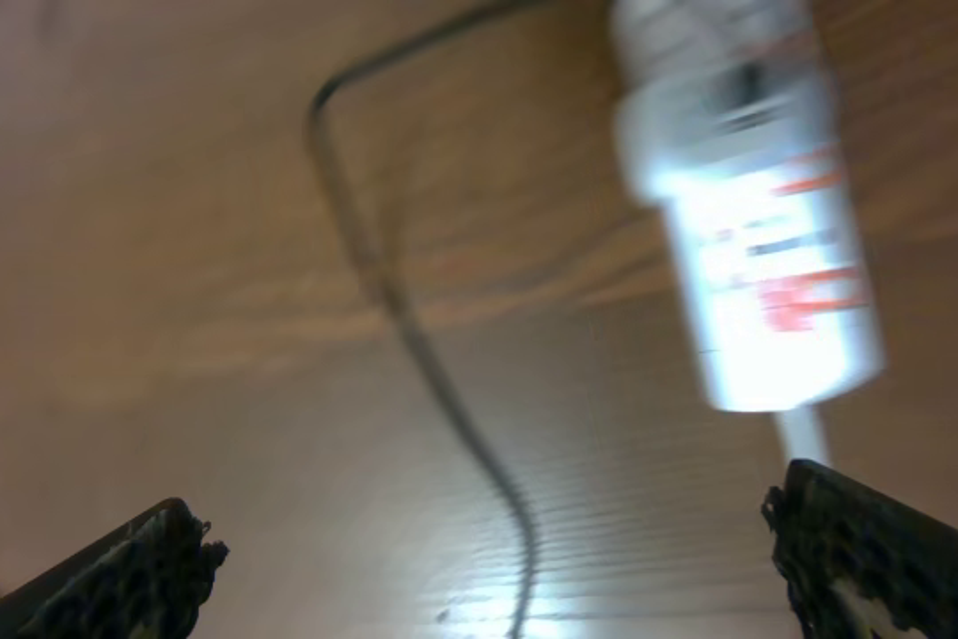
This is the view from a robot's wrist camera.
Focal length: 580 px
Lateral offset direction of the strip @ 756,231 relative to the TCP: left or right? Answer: right
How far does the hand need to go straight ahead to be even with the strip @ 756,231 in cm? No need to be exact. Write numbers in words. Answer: eighteen centimetres
